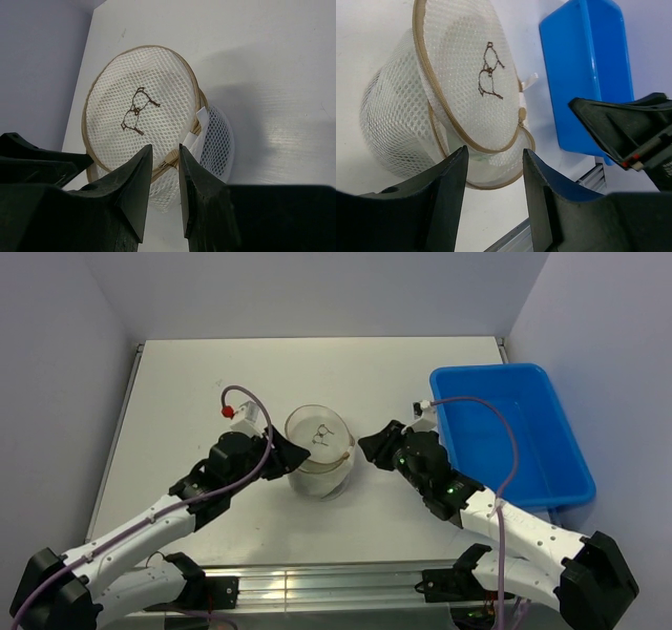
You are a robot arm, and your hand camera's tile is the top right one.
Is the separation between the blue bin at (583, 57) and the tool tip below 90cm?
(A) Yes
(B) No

A

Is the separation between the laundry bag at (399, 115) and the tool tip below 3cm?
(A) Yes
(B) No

B

